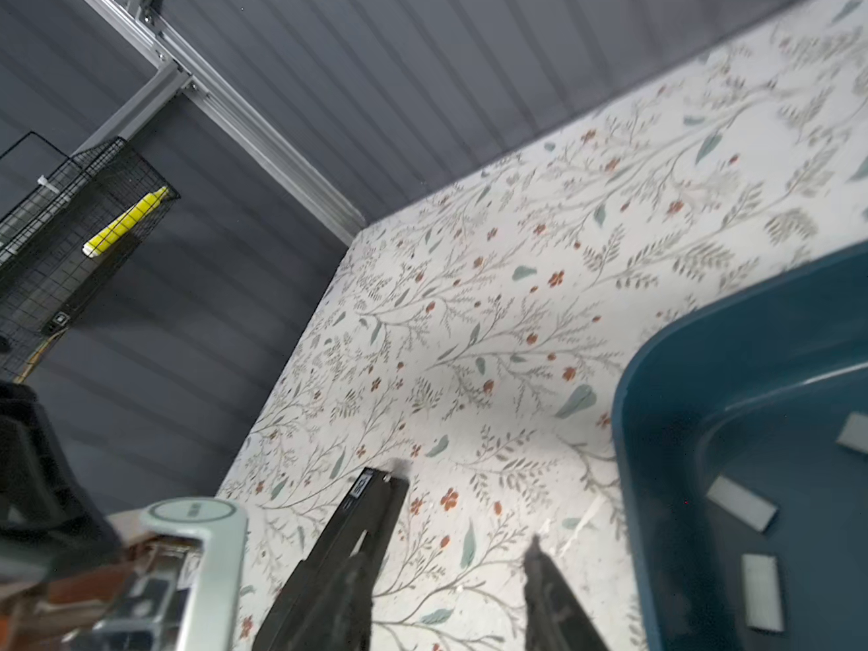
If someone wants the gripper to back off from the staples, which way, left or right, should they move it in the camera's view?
Left.
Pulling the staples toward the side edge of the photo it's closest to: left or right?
Right.
